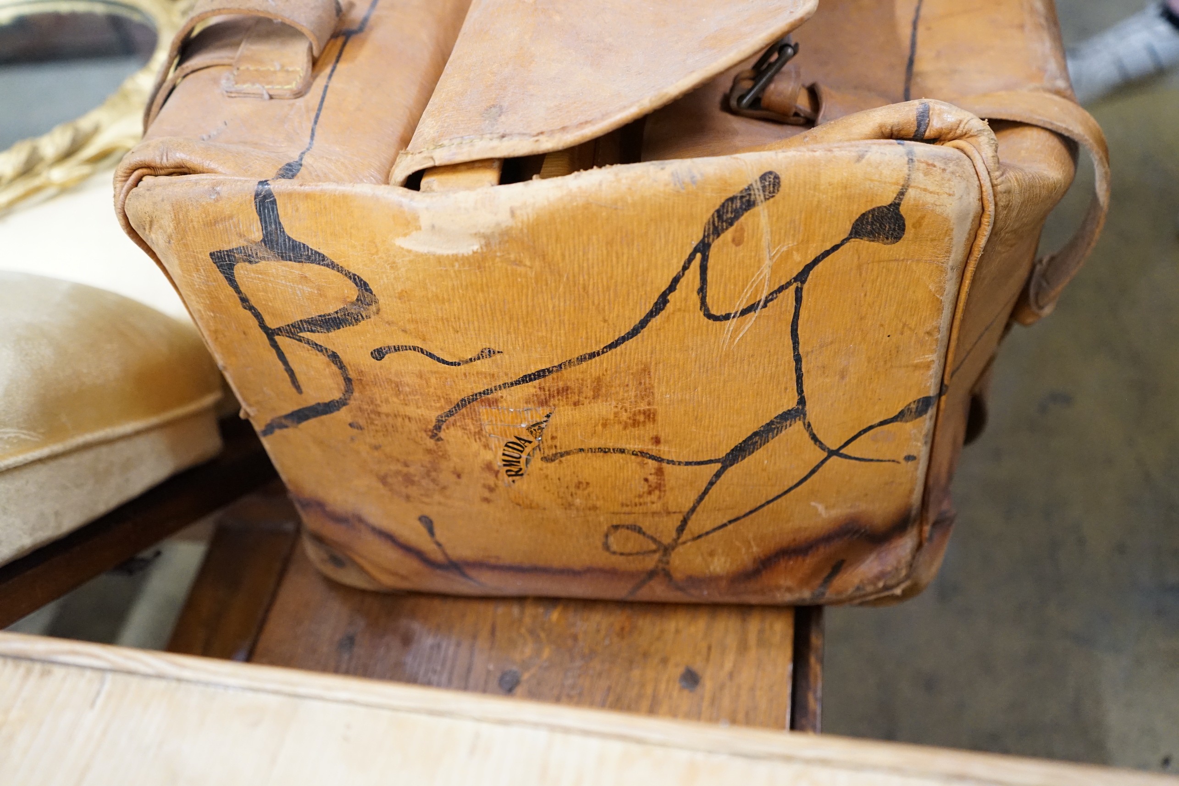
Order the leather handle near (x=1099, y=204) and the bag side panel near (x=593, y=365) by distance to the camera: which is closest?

The bag side panel, by the look of it.

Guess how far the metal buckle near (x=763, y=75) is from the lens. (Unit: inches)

20.0 in or so.

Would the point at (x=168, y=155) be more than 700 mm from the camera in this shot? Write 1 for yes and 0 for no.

0

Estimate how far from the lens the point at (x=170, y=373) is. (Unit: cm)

Somewhere near 57.7 cm.

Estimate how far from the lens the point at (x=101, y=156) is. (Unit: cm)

About 68.8 cm from the camera.

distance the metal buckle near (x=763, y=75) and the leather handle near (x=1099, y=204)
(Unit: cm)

Best guess: 18.5 cm.

